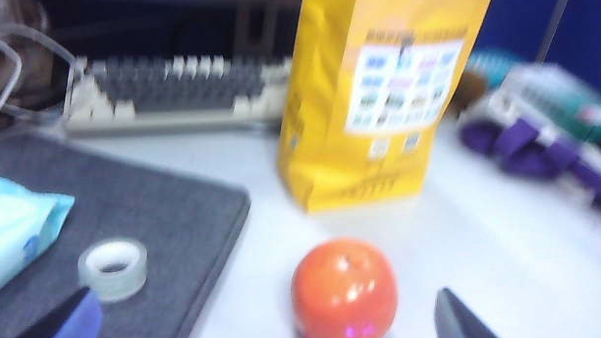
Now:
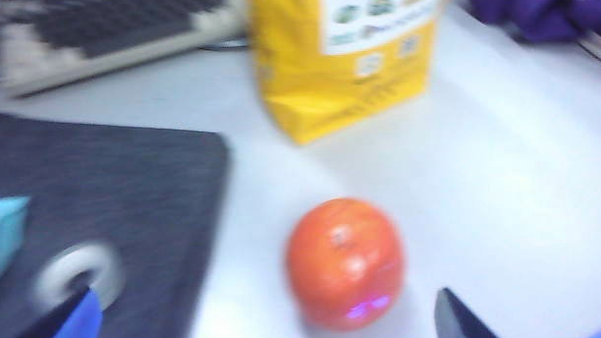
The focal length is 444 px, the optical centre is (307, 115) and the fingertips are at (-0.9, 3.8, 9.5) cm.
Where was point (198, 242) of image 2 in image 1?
[216, 261]
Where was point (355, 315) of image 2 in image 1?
[347, 337]
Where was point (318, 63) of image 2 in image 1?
[340, 138]
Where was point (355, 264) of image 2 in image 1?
[355, 287]
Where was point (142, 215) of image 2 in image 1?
[171, 232]
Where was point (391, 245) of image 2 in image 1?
[386, 278]
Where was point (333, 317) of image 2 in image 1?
[329, 334]
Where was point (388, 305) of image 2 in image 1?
[375, 337]
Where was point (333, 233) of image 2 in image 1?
[340, 259]
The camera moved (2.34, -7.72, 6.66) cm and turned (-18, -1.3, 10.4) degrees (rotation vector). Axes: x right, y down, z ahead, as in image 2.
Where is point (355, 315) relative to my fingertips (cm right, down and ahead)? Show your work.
Match in image 1: (347, 337)
Lens distortion: small
Corrected for the turn = (347, 337) rotated by (18, 1.3, -10.4) degrees = (377, 173)
Disparity in y = 173 - 315 = -142 px
Pixels from centre = 173 - 115 = 58 px
Depth = (focal length · move down - pixels from centre · move ahead) / disparity = (444 · (-7.72) - 58 · 6.66) / (-142) = (-3427.68 - 386.28) / (-142) = -3813.96 / (-142) = 26.9 cm
Right of the camera = (x - centre x) · depth / focal length = (355 - 307) · 26.9 / 444 = 2.9 cm
Down from the camera = (y - centre y) · depth / focal length = (315 - 115) · 26.9 / 444 = 12.1 cm
From the fingertips = (right, down, depth) - fingertips = (2.9, 12.1, 26.9) - (-0.9, 3.8, 9.5) = (3.8, 8.3, 17.4) cm
If I closed now, would that point be between the fingertips? no
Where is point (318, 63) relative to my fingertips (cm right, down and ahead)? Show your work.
Match in image 1: (340, 138)
Lens distortion: small
Corrected for the turn = (340, 138) rotated by (18, 1.3, -10.4) degrees = (342, -11)
Disparity in y = -11 - 63 = -74 px
Pixels from centre = -11 - 115 = -126 px
Depth = (focal length · move down - pixels from centre · move ahead) / disparity = (444 · (-7.72) - (-126) · 6.66) / (-74) = (-3427.68 - (-839.16)) / (-74) = -2588.52 / (-74) = 35.0 cm
Right of the camera = (x - centre x) · depth / focal length = (318 - 307) · 35.0 / 444 = 0.9 cm
Down from the camera = (y - centre y) · depth / focal length = (63 - 115) · 35.0 / 444 = -4.1 cm
From the fingertips = (right, down, depth) - fingertips = (0.9, -4.1, 35.0) - (-0.9, 3.8, 9.5) = (1.8, -7.9, 25.5) cm
If I closed now, would that point be between the fingertips? no
